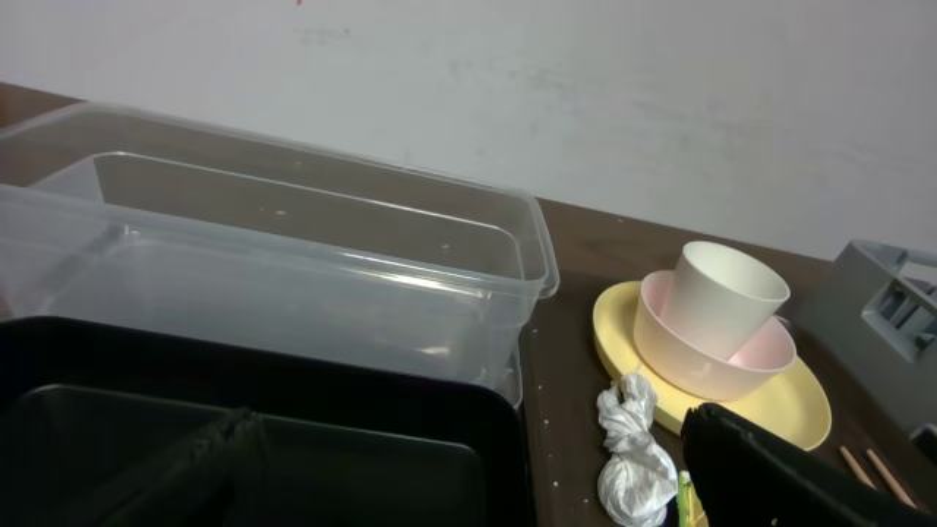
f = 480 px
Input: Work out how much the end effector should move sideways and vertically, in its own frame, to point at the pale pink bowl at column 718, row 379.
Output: 0.174 meters right and 0.149 meters down
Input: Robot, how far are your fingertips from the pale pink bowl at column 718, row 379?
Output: 0.301 meters
